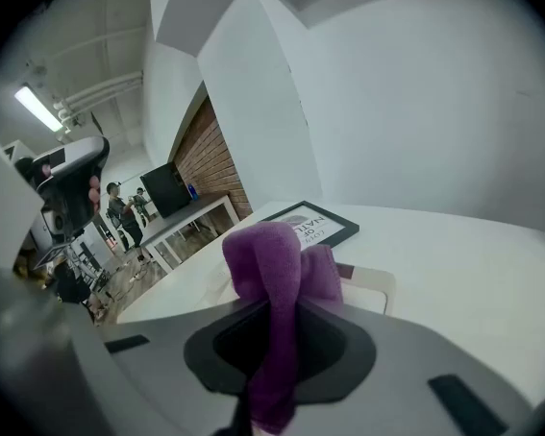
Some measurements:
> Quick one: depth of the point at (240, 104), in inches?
The point at (240, 104) has a depth from the camera of 16.2 inches.
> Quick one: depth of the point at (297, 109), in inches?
The point at (297, 109) has a depth from the camera of 11.8 inches.
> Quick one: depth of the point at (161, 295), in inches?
The point at (161, 295) has a depth from the camera of 10.2 inches.
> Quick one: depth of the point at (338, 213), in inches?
The point at (338, 213) has a depth from the camera of 12.7 inches.
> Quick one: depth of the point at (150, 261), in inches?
The point at (150, 261) has a depth from the camera of 105.0 inches.
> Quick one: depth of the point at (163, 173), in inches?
The point at (163, 173) has a depth from the camera of 53.4 inches.
